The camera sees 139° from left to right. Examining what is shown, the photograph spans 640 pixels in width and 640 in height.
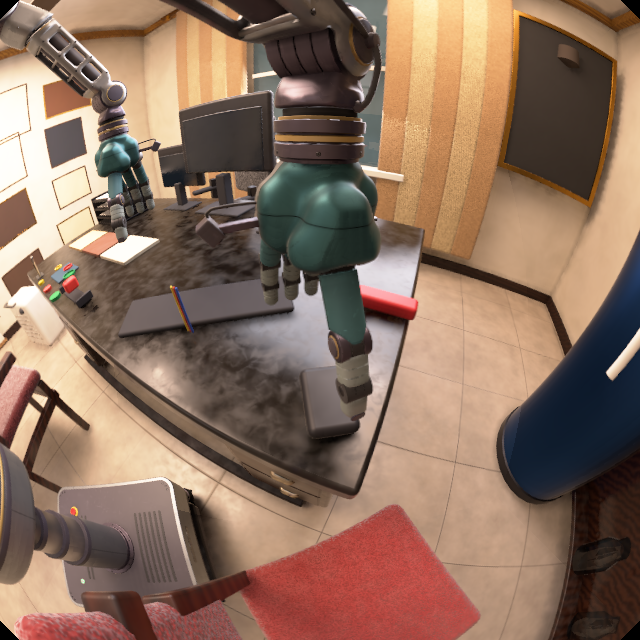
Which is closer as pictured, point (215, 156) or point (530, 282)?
point (215, 156)

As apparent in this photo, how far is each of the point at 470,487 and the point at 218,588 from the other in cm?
117.0

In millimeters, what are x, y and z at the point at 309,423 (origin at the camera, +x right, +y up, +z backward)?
(-17, -168, -406)

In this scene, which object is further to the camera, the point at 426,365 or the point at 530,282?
the point at 530,282

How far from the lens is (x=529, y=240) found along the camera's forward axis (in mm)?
1783

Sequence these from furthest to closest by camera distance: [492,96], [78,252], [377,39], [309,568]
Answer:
[492,96] > [78,252] > [309,568] > [377,39]

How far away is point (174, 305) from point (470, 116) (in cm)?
210.4

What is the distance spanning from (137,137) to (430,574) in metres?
4.508

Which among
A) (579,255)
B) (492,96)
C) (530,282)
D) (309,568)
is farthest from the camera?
(530,282)

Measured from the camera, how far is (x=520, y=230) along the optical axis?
1777mm

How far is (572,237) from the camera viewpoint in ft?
5.021

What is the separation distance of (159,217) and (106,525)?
150.7 cm

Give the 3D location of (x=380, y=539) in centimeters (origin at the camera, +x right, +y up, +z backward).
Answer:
(14.8, -53.6, -47.9)

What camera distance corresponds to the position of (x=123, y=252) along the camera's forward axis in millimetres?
888

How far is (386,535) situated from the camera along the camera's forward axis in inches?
19.11

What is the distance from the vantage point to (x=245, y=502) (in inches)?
36.18

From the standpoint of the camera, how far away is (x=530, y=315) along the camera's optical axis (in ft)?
6.145

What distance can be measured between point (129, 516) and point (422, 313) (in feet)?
6.747

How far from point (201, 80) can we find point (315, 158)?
292.4cm

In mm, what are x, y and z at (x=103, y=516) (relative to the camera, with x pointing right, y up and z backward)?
(-808, -734, -549)

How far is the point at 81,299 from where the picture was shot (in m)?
0.622

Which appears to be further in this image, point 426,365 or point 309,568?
point 426,365

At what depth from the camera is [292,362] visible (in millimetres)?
532
